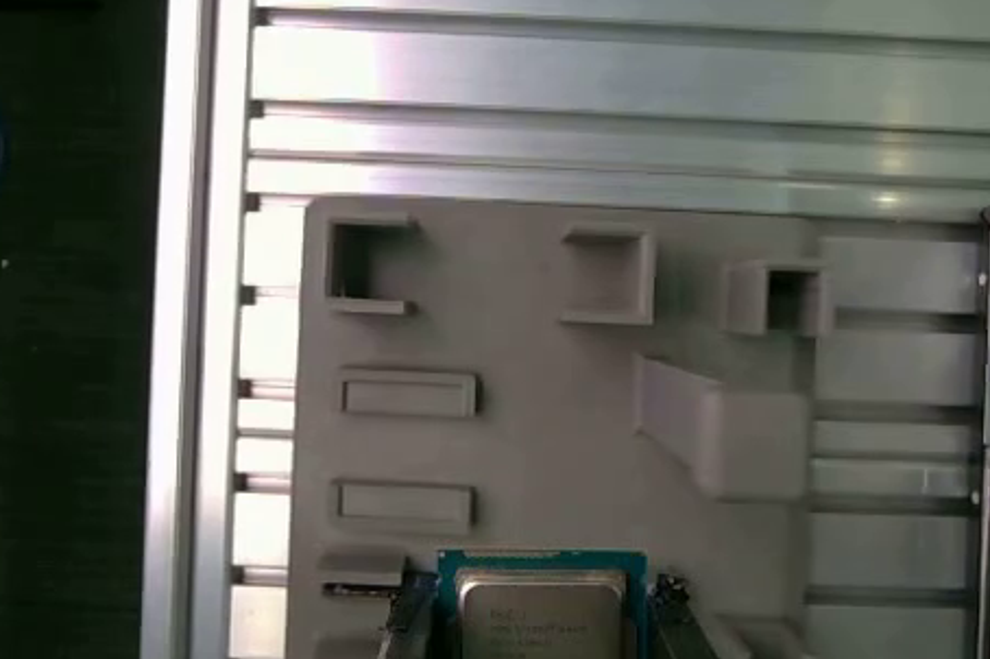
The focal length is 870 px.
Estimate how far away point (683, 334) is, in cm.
36.3
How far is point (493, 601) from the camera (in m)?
0.15
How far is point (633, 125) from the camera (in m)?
0.37
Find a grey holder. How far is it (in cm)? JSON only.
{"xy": [740, 441], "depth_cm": 22.3}
